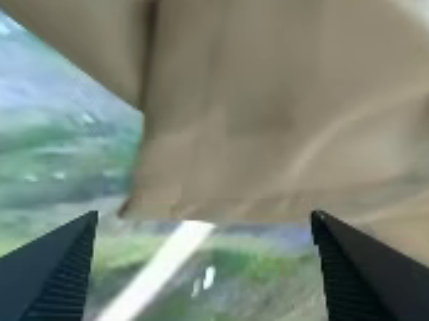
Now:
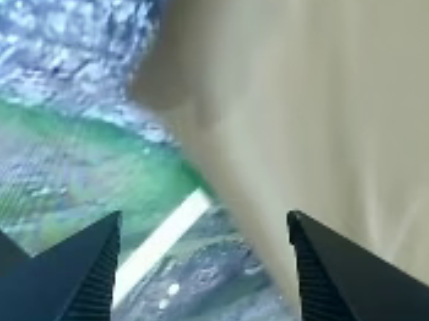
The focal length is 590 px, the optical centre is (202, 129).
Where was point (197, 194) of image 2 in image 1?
moved
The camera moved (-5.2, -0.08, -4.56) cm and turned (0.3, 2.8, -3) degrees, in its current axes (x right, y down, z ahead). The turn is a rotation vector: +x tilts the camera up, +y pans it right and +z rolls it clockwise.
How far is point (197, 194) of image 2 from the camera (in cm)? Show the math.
In image 1: it moved, so can't triangulate
Depth ≈ 25.4 cm
